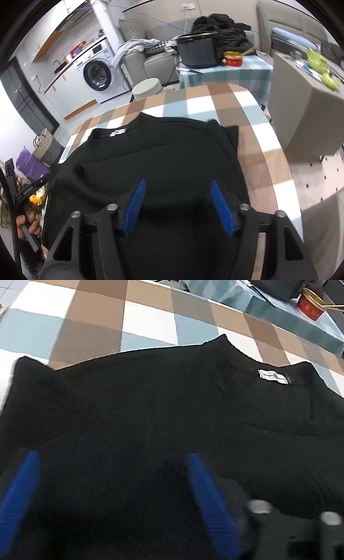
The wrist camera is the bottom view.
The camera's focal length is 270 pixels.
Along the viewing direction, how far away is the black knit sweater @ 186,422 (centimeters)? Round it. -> 24cm.
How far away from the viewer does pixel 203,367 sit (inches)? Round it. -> 11in.
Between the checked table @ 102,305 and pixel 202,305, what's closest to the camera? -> The checked table @ 102,305.
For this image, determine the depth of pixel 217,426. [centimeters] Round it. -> 25cm.
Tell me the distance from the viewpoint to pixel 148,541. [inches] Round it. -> 6in.
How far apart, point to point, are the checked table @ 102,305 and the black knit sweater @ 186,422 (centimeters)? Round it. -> 18cm.
